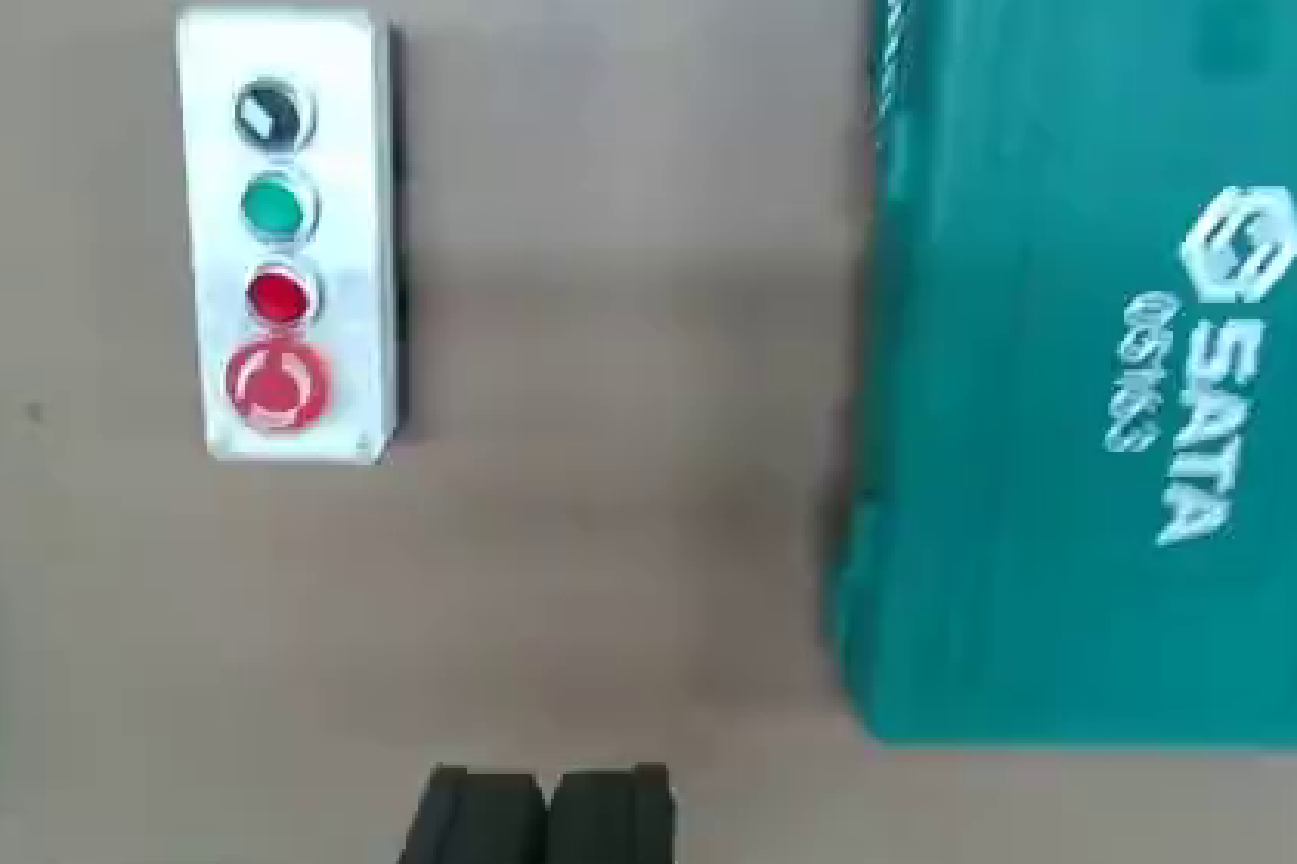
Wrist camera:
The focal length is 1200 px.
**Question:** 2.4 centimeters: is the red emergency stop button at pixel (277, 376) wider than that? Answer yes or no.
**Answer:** Yes.

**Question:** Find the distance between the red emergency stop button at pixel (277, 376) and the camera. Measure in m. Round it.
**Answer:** I'd say 0.46 meters.

